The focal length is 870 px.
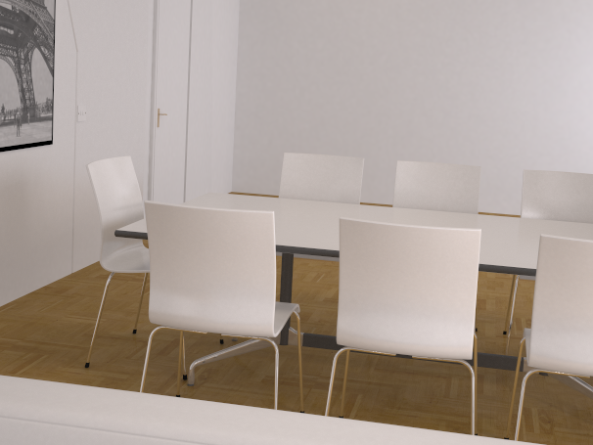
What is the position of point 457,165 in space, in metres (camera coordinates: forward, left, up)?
(4.85, -0.91, 0.32)

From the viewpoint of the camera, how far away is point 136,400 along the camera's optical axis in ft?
4.83

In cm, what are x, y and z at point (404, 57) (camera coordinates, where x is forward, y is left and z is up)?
(909, -115, 175)

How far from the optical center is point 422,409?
3.76 meters

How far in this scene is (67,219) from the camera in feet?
18.5

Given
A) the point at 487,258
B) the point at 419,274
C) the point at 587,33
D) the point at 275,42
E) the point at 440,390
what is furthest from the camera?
the point at 275,42

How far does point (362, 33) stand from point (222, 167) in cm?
208

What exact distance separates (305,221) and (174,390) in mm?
940

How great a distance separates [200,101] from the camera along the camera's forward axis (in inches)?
332

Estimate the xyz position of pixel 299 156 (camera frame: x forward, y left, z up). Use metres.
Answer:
(5.04, -0.02, 0.38)

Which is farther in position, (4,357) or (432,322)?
(4,357)

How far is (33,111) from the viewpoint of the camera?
505cm

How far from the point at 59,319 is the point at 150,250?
1.83 m

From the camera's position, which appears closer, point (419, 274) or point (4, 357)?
point (419, 274)

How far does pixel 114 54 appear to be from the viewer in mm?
6059

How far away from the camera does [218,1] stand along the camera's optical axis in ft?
28.5

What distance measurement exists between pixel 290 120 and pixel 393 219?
5.47 m

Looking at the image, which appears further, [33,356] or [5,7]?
[5,7]

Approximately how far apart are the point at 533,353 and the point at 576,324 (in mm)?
177

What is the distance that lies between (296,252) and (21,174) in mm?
2284

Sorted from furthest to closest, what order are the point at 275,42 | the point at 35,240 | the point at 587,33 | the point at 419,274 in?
1. the point at 275,42
2. the point at 587,33
3. the point at 35,240
4. the point at 419,274

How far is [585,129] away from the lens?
881 centimetres

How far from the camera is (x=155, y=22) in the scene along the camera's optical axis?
710 cm
